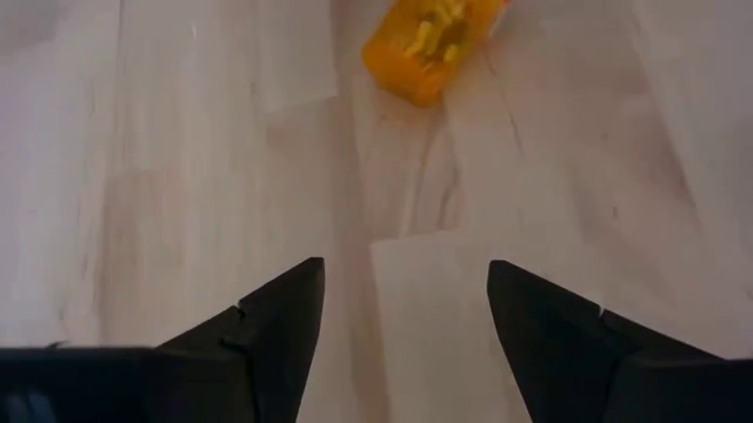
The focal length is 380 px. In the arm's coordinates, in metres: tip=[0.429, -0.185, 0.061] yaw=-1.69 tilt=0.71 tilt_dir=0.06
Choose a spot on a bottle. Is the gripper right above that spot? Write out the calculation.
Bottle: pixel (432, 31)
Where the gripper would land: (424, 308)
Offset right in the image ≈ 0.010 m
Offset up in the image ≈ 0.123 m
Image right, in the arm's axes = (cos(yaw), sin(yaw)) = (cos(-1.69), sin(-1.69)) = (-0.119, -0.993)
Image up, in the arm's axes = (-sin(yaw), cos(yaw)) = (0.993, -0.119)
Move = offset right × image right + offset up × image up = 0.010 × (-0.119, -0.993) + 0.123 × (0.993, -0.119) = (0.121, -0.025) m
New position = tip + move = (0.429, -0.185) + (0.121, -0.025) = (0.550, -0.210) m
Length of the move = √(0.121² + (-0.025)²) = 0.124 m
Lined up (within 0.02 m)? 0.124 ≥ 0.02, so no
